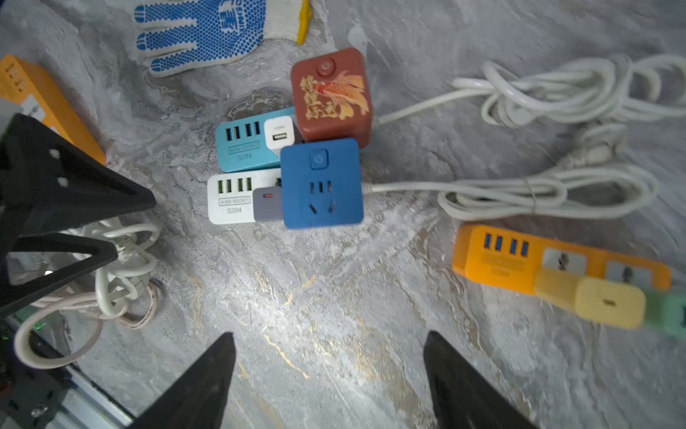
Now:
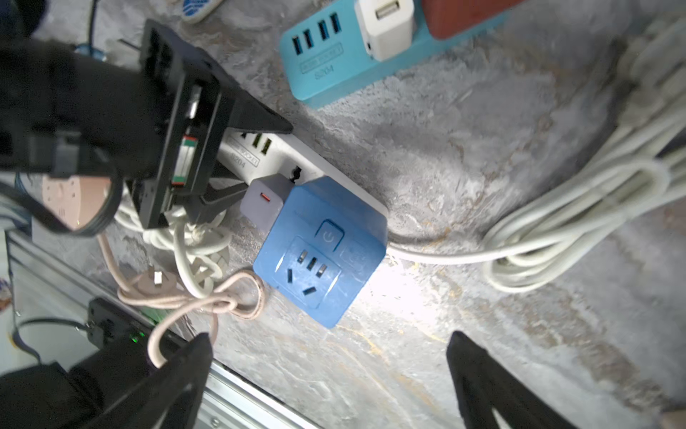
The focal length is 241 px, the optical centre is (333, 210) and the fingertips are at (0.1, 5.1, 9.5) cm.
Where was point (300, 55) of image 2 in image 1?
[230, 141]
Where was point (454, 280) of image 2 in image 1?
[313, 317]
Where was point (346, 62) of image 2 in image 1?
[260, 154]
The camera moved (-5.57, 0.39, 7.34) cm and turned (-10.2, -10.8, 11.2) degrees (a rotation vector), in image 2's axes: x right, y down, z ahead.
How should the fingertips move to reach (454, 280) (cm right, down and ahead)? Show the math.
In image 1: (313, 317)
Lens distortion: small
With the camera's turn undone = (313, 317) rotated by (10.2, 10.8, -11.2) degrees = (374, 267)
Parallax in x = 374 − 454 = -80 px
Pixels from centre = 374 − 333 = 41 px
Depth = (focal length × move right − pixels from centre × move ahead) ÷ parallax = (241 × (-5.57) − 41 × 7.34) ÷ (-80) = (-1342.37 − 300.94) ÷ (-80) = -1643.31 ÷ (-80) = 20.5 cm
Right of the camera ≈ 10.3 cm
Down from the camera ≈ 5.5 cm
From the fingertips = (right, down, depth) − fingertips = (10.3, 5.5, 20.5) − (0.1, 5.1, 9.5) = (10.2, 0.4, 11.0) cm
Between the fingers? no
